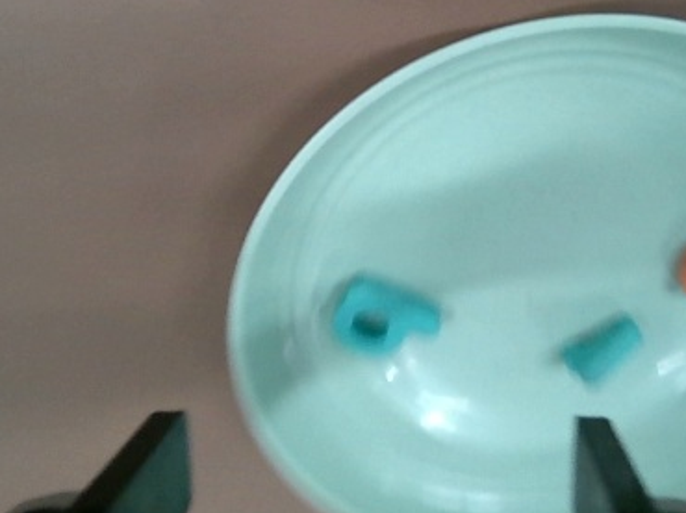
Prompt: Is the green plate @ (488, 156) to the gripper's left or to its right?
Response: Right.

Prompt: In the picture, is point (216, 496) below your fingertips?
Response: Yes.

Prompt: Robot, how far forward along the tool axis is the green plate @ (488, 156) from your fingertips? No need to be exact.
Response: ~5cm.

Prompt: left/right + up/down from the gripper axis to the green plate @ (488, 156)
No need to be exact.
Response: 3cm right, 6cm up.

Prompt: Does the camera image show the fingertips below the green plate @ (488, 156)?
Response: Yes.

